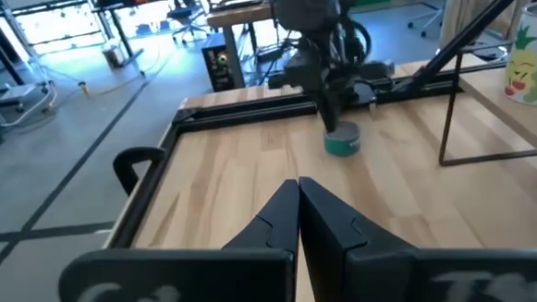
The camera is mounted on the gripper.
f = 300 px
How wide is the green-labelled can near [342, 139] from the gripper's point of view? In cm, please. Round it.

roughly 6 cm

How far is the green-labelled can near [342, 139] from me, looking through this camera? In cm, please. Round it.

roughly 50 cm

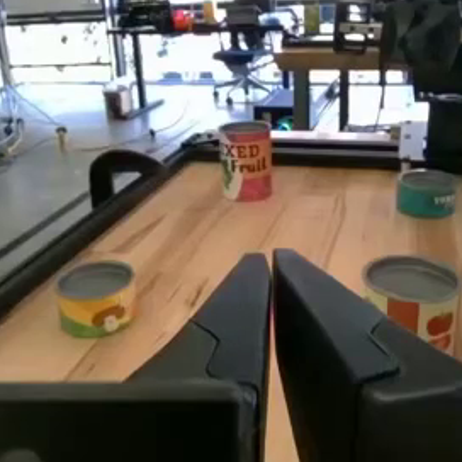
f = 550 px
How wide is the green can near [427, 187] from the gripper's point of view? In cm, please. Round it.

roughly 6 cm

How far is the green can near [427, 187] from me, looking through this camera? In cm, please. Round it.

roughly 59 cm

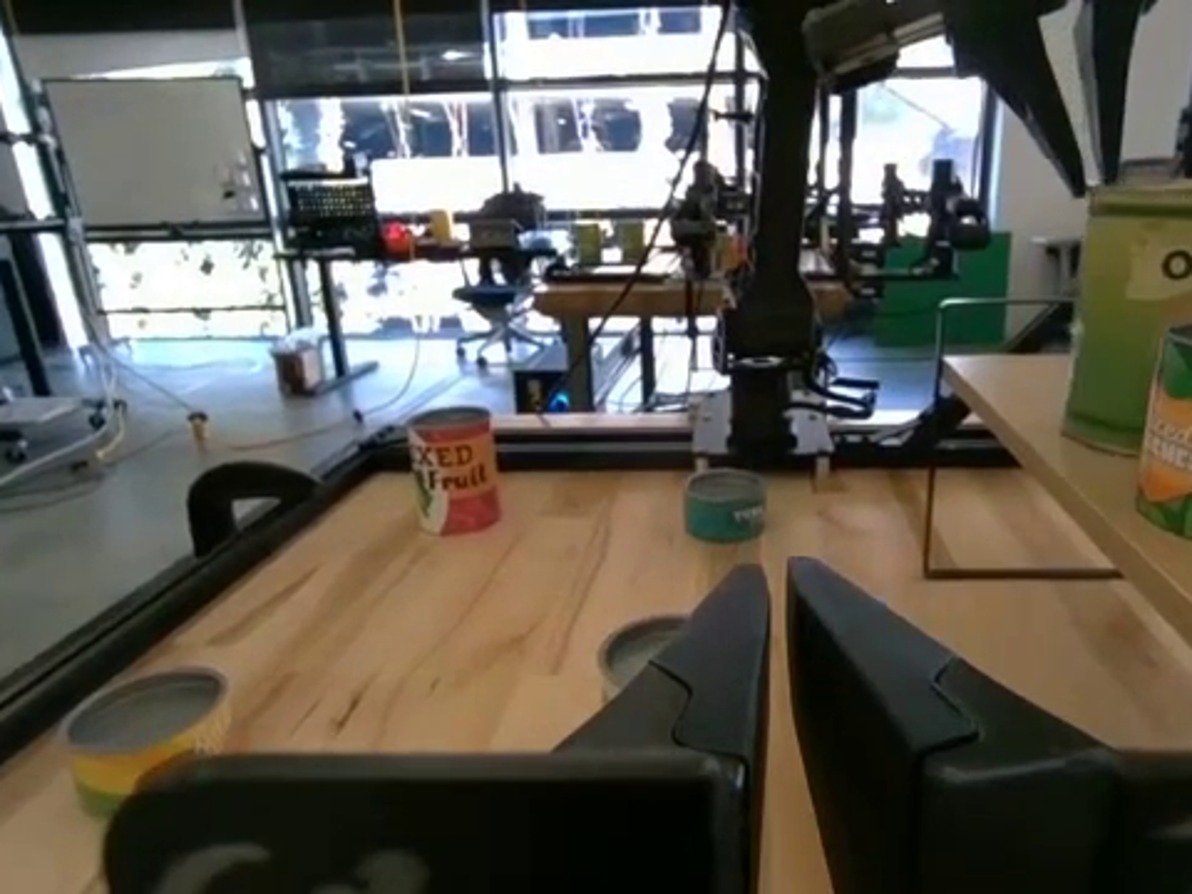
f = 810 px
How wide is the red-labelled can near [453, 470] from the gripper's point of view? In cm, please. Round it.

roughly 6 cm

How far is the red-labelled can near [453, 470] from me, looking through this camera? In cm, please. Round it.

roughly 61 cm

